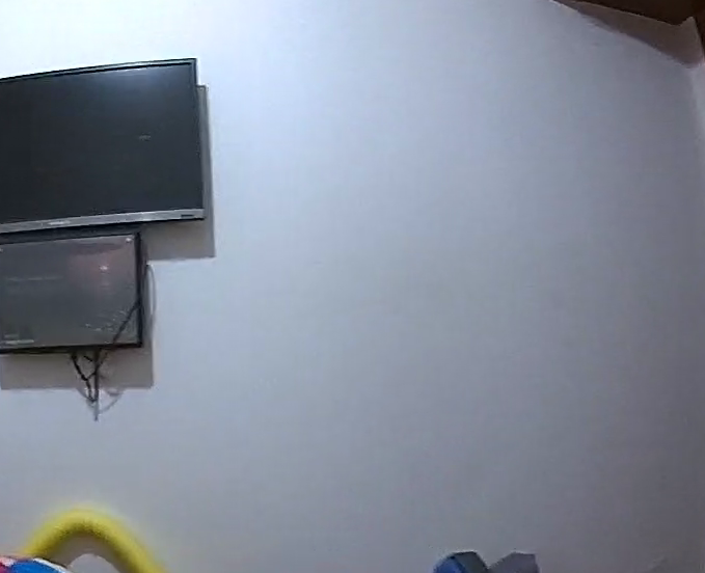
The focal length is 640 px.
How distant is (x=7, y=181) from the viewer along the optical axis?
1.464 meters

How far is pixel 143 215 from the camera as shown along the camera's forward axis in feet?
5.023

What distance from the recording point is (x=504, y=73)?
6.091 ft

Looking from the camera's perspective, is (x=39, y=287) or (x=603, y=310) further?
(x=603, y=310)

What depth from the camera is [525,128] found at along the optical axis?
6.077ft

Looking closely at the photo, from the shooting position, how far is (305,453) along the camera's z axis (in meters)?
1.636

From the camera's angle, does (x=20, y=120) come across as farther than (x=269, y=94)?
No

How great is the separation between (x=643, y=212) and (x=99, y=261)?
1.635 meters

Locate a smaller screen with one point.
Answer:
(69, 306)

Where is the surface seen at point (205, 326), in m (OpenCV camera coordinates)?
(-0.376, 0.101, 1.609)

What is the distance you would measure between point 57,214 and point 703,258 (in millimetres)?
2002

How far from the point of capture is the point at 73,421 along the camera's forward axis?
1517 mm

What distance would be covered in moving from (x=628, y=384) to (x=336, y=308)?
3.141 ft

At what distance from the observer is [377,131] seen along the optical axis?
5.746ft

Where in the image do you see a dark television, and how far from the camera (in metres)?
[69,151], 1.505 metres

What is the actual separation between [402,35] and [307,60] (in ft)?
0.989

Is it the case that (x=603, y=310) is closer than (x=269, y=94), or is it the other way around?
(x=269, y=94)

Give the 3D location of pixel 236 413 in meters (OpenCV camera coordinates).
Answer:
(-0.296, 0.326, 1.607)

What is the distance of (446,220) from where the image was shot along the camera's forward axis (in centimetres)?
176.9
